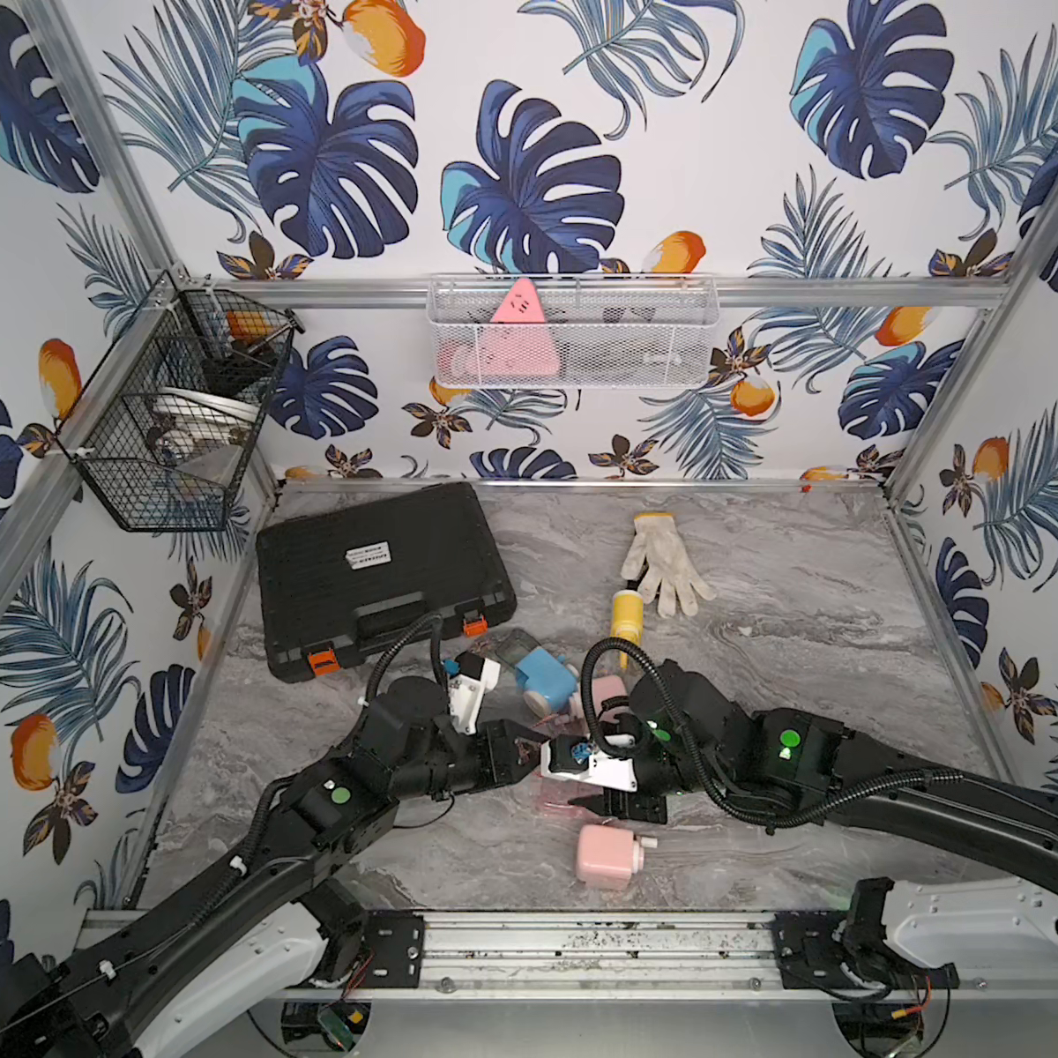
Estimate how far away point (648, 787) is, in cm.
61.9
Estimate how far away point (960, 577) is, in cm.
108.7
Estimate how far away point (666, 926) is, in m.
0.79
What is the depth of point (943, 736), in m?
0.93
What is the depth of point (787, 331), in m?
1.02
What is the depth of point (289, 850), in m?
0.53
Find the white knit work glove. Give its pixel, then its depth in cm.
(670, 573), 108.2 cm
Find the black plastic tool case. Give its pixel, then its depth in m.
(341, 582), 1.015 m
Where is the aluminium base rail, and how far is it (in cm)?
(690, 956), 77.3 cm
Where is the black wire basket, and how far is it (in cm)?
(171, 438), 84.5 cm
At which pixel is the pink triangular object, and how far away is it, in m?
(517, 341), 0.923 m
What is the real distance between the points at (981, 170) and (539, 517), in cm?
79.5
